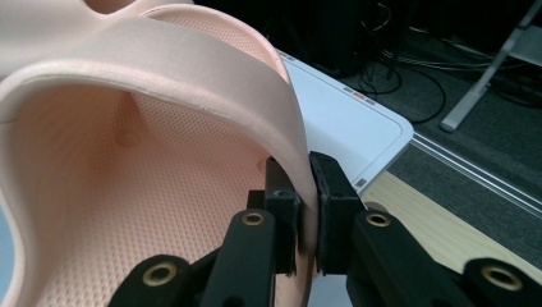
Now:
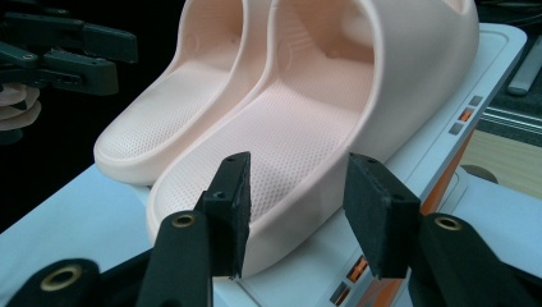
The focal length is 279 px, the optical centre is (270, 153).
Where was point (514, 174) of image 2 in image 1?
[403, 216]
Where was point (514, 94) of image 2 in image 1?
[444, 129]
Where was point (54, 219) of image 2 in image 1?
out of view
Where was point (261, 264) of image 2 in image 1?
hidden
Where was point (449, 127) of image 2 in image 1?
hidden
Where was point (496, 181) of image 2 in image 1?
hidden
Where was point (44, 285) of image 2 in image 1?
on the gripper
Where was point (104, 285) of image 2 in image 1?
on the gripper
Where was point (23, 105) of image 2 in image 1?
out of view
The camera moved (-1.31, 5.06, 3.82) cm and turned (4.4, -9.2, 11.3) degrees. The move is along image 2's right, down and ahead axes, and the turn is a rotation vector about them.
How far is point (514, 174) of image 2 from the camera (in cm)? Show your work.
In image 1: (403, 216)
Lens distortion: small
Corrected for the turn = (403, 216) rotated by (-4.4, 9.2, -11.3) degrees = (480, 211)
Parallax in y = 211 − 174 = 37 px
Pixels from centre = 211 − 153 = 58 px
Depth = (focal length × move down − pixels from centre × move ahead) / parallax = (279 × 5.06 − 58 × 3.82) / 37 = (1411.74 − 221.56) / 37 = 1190.18 / 37 = 32.2 cm
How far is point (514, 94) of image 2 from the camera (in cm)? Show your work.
In image 1: (444, 129)
Lens distortion: small
Corrected for the turn = (444, 129) rotated by (-4.4, 9.2, -11.3) degrees = (504, 107)
Parallax in y = 107 − 94 = 13 px
Pixels from centre = 107 − 153 = -46 px
Depth = (focal length × move down − pixels from centre × move ahead) / parallax = (279 × 5.06 − (-46) × 3.82) / 13 = (1411.74 − (-175.72)) / 13 = 1587.46 / 13 = 122.1 cm
